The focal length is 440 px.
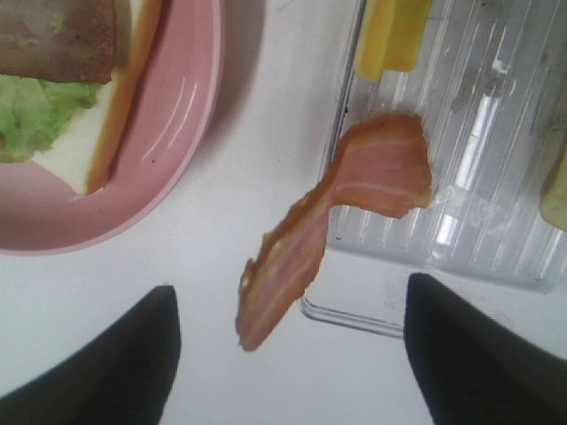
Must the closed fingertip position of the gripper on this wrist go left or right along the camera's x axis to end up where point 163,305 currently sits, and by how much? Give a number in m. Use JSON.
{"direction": "left", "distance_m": 0.029}

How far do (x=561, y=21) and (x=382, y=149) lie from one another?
0.282ft

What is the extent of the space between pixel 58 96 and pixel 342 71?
121 millimetres

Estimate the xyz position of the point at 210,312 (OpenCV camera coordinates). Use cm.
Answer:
(-4.1, 6.5, 24.6)

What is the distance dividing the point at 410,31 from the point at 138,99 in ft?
0.40

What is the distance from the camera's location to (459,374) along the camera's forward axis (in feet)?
0.29

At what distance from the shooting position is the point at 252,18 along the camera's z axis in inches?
7.61

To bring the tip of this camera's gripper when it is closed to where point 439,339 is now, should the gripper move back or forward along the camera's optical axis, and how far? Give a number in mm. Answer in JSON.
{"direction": "back", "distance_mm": 23}

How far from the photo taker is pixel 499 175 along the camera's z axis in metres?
0.20

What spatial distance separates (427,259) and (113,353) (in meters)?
0.17

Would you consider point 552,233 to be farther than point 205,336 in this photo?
No

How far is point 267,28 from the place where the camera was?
0.636 feet

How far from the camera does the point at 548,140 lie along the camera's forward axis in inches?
7.67

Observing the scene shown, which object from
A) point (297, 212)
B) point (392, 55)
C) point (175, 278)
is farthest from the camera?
point (175, 278)

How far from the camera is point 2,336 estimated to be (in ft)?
0.88

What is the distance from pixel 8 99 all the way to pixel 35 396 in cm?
16.0

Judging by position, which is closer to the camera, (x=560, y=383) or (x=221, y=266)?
(x=560, y=383)

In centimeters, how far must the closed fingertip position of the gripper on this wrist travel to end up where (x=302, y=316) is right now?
12.4

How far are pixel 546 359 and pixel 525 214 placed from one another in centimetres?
14.7

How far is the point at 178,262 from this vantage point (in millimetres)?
238

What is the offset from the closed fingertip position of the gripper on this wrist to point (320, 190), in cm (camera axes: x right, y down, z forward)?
(1.2, -3.3, 2.4)

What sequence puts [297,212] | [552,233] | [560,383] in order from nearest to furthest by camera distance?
[560,383], [297,212], [552,233]

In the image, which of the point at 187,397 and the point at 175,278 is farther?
the point at 187,397

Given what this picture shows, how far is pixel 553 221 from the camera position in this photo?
18.9 centimetres

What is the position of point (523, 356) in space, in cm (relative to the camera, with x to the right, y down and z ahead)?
(4.2, 2.8, 7.8)

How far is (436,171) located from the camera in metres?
0.20

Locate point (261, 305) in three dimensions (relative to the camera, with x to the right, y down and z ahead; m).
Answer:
(-0.007, 0.033, 0.133)
